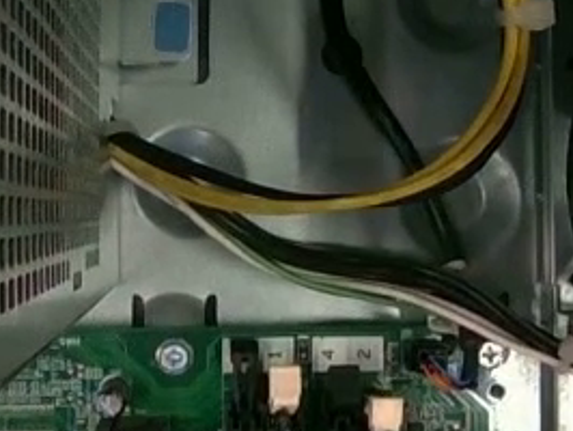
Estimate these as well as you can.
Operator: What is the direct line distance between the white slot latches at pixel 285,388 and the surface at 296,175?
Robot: About 51 mm
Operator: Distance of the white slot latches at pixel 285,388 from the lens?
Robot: About 193 mm
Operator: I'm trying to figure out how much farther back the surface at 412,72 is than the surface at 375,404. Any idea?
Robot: About 33 mm
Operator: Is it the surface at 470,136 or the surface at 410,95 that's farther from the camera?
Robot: The surface at 410,95
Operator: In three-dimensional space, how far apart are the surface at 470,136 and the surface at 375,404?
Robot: About 61 mm
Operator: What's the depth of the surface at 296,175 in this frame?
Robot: About 208 mm
